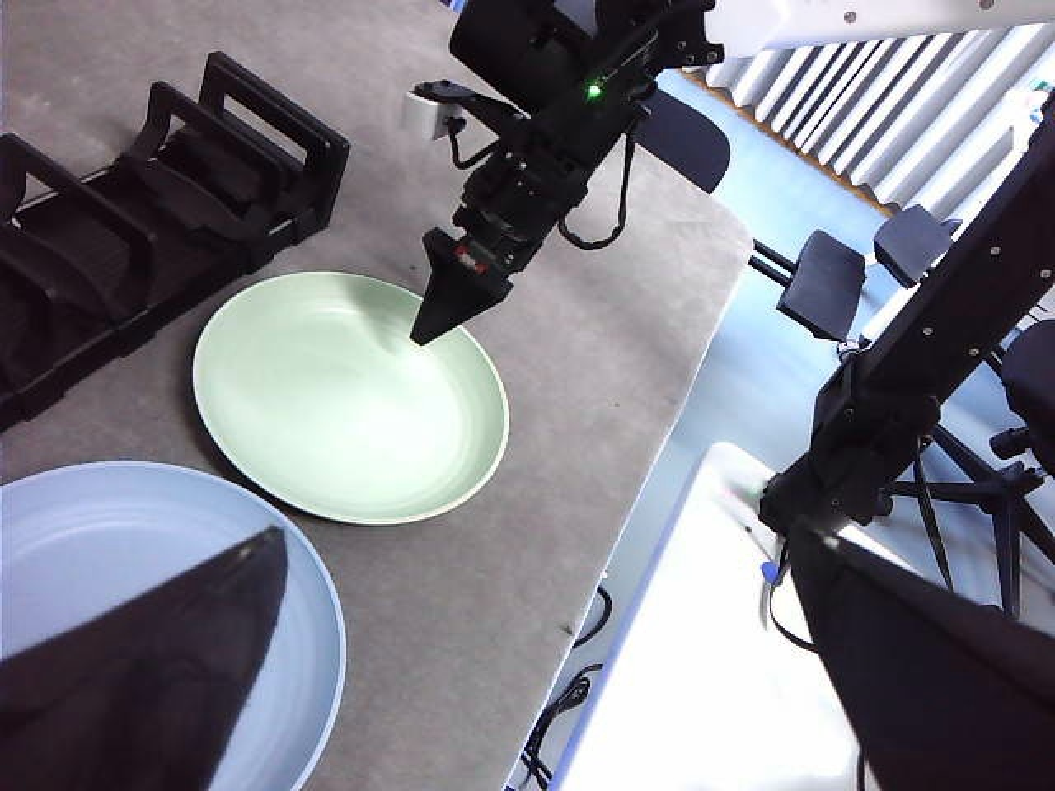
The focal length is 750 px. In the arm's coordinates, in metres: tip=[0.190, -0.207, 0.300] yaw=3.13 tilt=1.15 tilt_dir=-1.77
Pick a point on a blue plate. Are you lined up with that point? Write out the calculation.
Blue plate: at (93, 534)
Where the gripper would land if lowered vertically: below the image
Error right in the image ≈ -0.130 m
Error up in the image ≈ 0.135 m
Image right, in the arm's axes = (cos(yaw), sin(yaw)) = (cos(3.13), sin(3.13)) = (-1.000, 0.012)
Image up, in the arm's axes = (-sin(yaw), cos(yaw)) = (-0.012, -1.000)
Move = error right × image right + error up × image up = -0.130 × (-1.000, 0.012) + 0.135 × (-0.012, -1.000) = (0.128, -0.137) m
Target = tip + move = (0.190, -0.207) + (0.128, -0.137) = (0.318, -0.344) m
Length of the move = √(0.128² + (-0.137)²) = 0.187 m
Lined up (within 0.02 m)? 0.187 ≥ 0.02, so no
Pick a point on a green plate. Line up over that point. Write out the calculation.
Green plate: at (368, 427)
Where the gripper would land if lowered vertically: below the image
Error right in the image ≈ -0.009 m
Error up in the image ≈ 0.248 m
Image right, in the arm's axes = (cos(yaw), sin(yaw)) = (cos(3.13), sin(3.13)) = (-1.000, 0.012)
Image up, in the arm's axes = (-sin(yaw), cos(yaw)) = (-0.012, -1.000)
Move = error right × image right + error up × image up = -0.009 × (-1.000, 0.012) + 0.248 × (-0.012, -1.000) = (0.006, -0.248) m
Target = tip + move = (0.190, -0.207) + (0.006, -0.248) = (0.196, -0.455) m
Length of the move = √(0.006² + (-0.248)²) = 0.248 m
Already lined up (within 0.02 m)? 0.248 ≥ 0.02, so no
